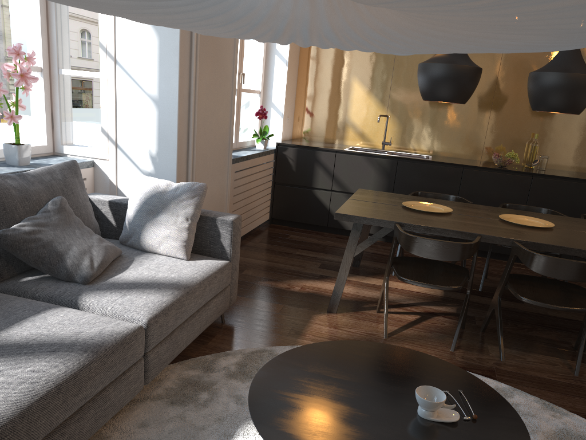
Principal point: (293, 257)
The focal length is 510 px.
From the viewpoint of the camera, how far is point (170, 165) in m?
3.35

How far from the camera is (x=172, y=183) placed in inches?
116

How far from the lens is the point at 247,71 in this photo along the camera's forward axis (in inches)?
688

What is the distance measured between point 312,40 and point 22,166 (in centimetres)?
266

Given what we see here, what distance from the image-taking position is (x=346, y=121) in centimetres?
574

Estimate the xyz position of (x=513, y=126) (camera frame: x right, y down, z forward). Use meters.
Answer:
(2.31, -1.38, 5.31)

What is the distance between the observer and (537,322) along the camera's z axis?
3.57m

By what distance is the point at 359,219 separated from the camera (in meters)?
3.19

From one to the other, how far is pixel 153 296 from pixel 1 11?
57276 mm

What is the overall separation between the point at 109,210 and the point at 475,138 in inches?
157

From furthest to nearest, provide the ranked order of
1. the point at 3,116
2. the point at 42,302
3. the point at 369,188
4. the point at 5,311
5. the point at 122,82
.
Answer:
1. the point at 3,116
2. the point at 369,188
3. the point at 122,82
4. the point at 42,302
5. the point at 5,311

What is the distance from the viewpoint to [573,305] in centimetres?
283

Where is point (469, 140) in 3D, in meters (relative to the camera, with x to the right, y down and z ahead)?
(1.90, -1.27, 5.46)

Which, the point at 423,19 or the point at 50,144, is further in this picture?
the point at 50,144

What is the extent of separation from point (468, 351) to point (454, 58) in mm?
1831

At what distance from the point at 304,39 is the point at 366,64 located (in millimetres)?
4975

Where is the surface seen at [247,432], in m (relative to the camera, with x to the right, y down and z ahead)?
(-0.19, 0.72, 2.10)

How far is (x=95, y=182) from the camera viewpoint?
3.54 metres

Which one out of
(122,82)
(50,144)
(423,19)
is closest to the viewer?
(423,19)

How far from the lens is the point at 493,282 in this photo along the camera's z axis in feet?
14.2

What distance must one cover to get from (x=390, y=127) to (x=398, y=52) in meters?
4.89

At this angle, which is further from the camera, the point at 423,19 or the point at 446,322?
the point at 446,322

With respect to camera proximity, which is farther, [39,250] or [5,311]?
[39,250]
